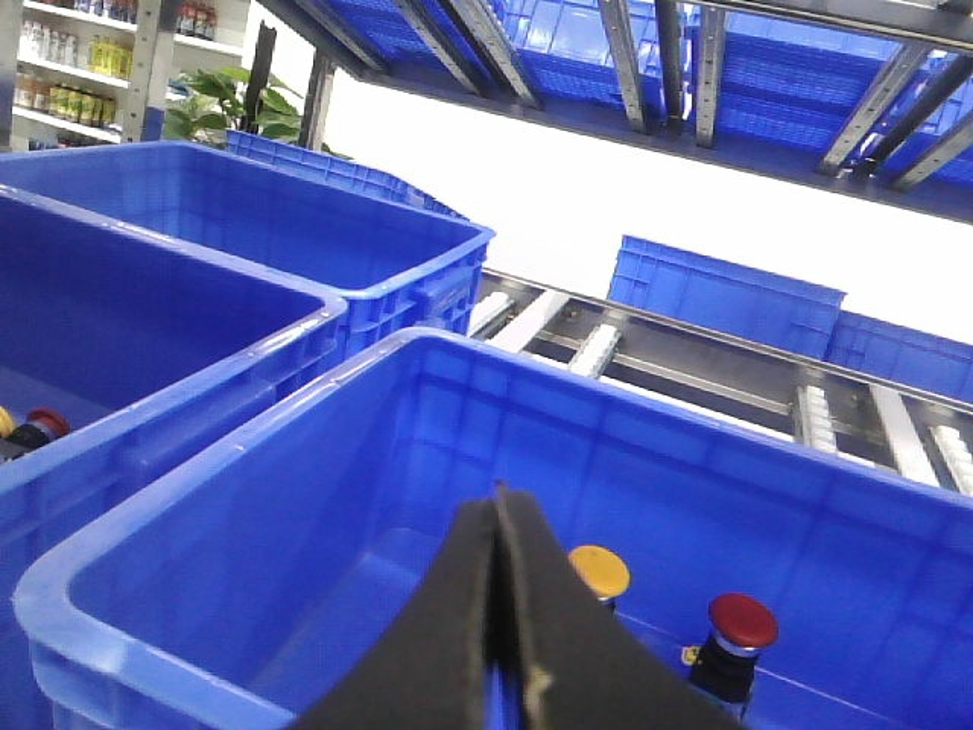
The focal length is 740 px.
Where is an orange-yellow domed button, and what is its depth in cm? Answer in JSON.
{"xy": [605, 574], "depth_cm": 42.3}
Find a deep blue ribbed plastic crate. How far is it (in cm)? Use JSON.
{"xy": [757, 304], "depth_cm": 121.3}
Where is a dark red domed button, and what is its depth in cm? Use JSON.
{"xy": [738, 615], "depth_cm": 41.3}
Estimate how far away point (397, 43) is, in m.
1.684
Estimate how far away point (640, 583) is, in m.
0.487
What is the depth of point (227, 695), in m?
0.215
